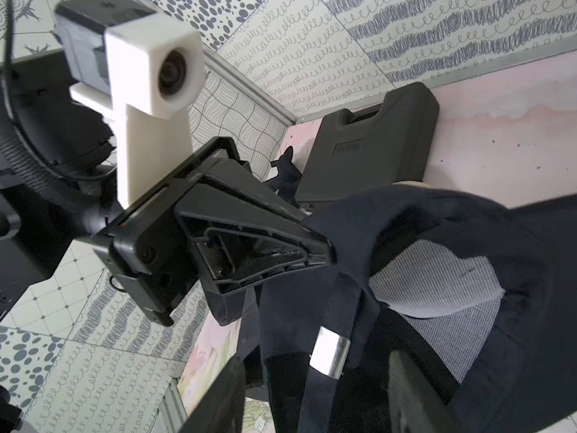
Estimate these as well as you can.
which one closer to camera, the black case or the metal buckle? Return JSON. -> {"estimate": "metal buckle"}
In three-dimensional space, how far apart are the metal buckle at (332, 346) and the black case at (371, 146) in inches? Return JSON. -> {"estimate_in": 13.8}
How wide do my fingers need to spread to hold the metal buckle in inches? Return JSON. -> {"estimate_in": 0.7}
